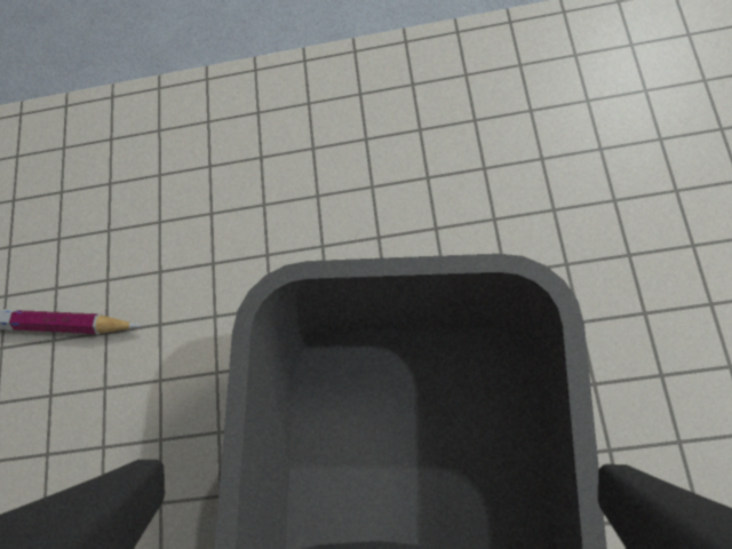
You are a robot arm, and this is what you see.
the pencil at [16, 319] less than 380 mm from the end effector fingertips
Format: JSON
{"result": true}
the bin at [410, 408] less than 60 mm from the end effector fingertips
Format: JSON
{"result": false}
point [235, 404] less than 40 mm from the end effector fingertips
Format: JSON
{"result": false}
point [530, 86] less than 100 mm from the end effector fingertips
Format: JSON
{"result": false}
